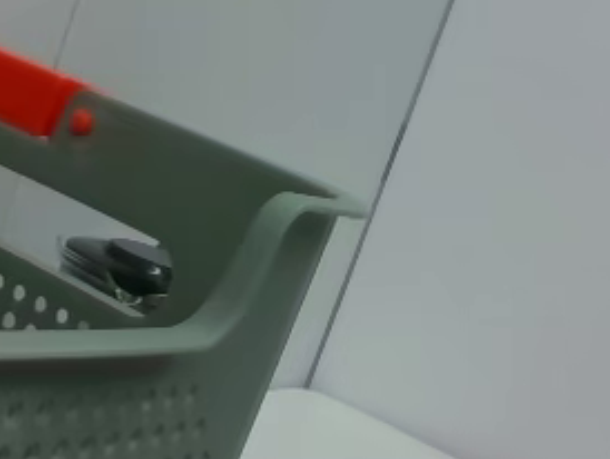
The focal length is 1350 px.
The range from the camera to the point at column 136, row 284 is 561 millimeters.
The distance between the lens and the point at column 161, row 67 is 711 millimeters.
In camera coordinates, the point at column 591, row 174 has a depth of 923 millimeters.
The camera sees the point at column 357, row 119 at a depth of 916 millimeters.
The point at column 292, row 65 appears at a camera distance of 823 millimeters.
